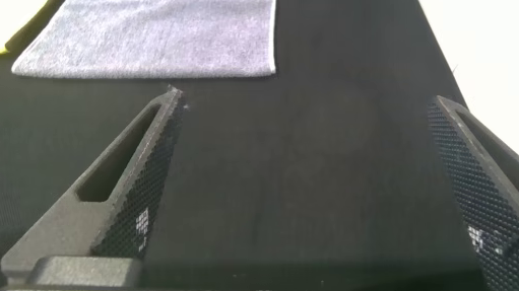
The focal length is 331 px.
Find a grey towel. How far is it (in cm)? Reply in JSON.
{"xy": [164, 14], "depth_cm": 47.5}
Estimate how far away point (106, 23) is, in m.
0.461
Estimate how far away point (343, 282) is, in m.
0.263
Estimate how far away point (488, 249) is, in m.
0.089
